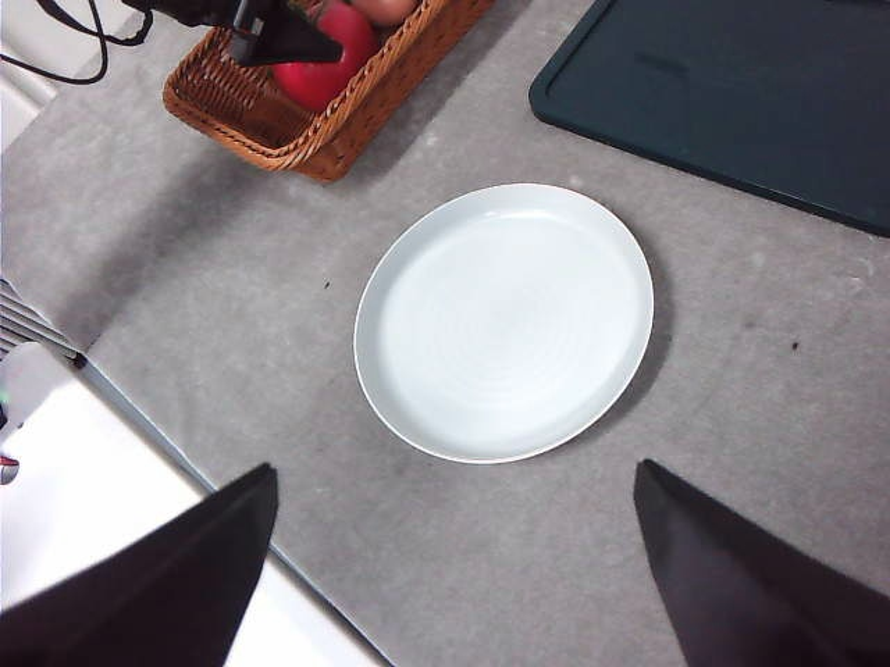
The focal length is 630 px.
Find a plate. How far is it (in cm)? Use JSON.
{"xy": [505, 316], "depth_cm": 39.2}
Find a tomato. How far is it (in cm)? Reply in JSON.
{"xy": [310, 84], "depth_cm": 48.8}
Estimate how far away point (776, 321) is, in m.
0.339
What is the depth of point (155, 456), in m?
0.444
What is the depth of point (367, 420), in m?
0.398
